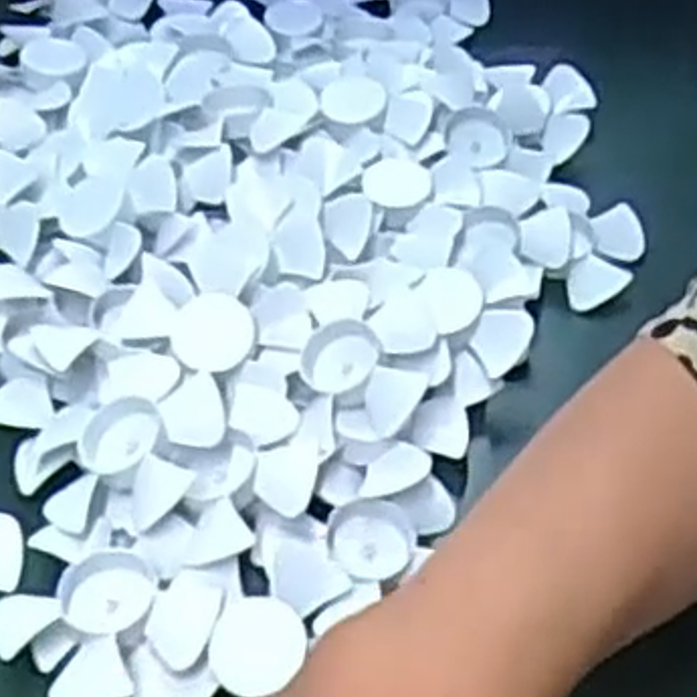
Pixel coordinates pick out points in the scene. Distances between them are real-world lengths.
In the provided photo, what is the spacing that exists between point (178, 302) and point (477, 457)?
0.435 feet

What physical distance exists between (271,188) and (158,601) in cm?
18.6

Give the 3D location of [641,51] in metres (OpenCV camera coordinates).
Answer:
(0.158, -0.159, 0.660)

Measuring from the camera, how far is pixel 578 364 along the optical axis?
1.742ft

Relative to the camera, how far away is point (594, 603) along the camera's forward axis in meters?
0.337

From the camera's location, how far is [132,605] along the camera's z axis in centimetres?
43.8

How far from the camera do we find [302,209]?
1.741 feet

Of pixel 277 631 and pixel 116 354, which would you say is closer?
pixel 277 631

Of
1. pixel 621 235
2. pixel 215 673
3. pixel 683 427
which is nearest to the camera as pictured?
pixel 683 427

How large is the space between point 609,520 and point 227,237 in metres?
0.227

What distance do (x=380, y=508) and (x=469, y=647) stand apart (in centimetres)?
14.3

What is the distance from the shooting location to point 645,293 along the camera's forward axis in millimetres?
538

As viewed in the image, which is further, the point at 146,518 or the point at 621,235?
the point at 621,235

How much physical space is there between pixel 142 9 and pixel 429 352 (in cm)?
28.9

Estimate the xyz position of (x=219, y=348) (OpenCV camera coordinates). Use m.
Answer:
(-0.049, 0.000, 0.488)

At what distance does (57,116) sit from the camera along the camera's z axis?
58.9cm

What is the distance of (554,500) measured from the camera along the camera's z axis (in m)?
0.362

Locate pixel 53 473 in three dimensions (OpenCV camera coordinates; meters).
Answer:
(-0.108, 0.045, 0.479)

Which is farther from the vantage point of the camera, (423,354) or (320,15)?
(320,15)

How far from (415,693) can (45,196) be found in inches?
12.58

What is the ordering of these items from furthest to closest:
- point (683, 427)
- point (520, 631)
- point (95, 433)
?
point (95, 433), point (683, 427), point (520, 631)

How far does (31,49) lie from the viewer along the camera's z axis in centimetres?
62.4

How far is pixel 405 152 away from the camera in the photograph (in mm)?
568
